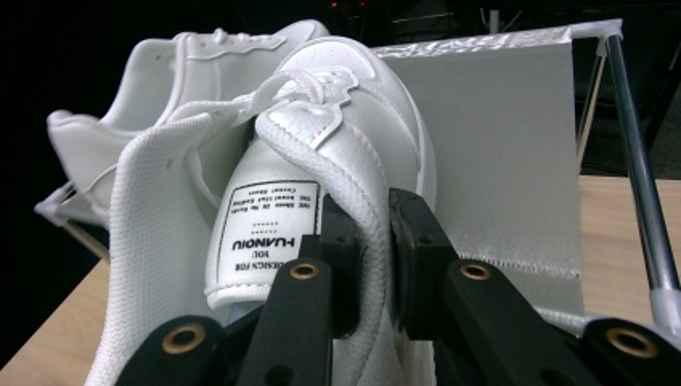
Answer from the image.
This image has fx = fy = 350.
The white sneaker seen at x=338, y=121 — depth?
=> I'd say 10.3 cm.
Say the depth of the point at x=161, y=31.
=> The depth is 140.1 cm.
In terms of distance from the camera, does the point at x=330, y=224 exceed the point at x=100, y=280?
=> No
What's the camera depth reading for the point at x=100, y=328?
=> It's roughly 46.3 cm from the lens.
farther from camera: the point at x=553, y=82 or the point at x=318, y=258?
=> The point at x=553, y=82 is the farther one.
